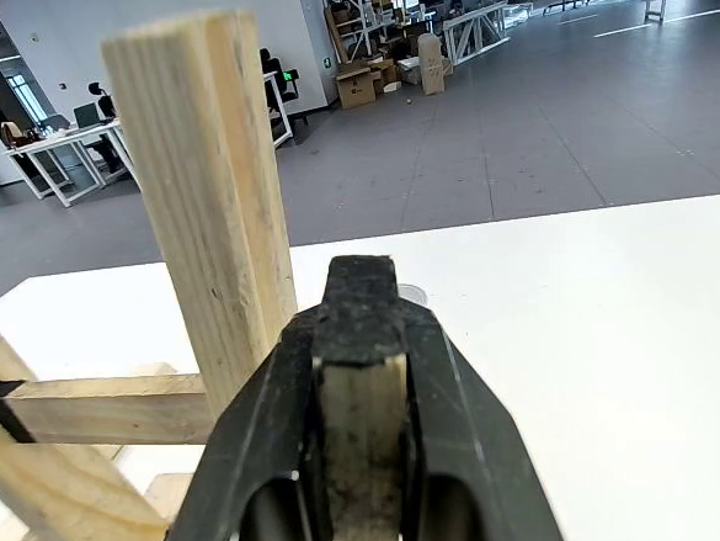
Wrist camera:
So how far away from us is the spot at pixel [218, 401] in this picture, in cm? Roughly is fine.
12
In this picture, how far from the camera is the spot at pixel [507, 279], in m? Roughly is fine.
0.35
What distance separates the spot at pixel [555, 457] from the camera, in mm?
209
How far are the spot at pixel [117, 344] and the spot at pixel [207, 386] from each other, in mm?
384
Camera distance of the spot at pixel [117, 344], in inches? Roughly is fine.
17
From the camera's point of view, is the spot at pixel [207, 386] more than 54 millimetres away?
Yes
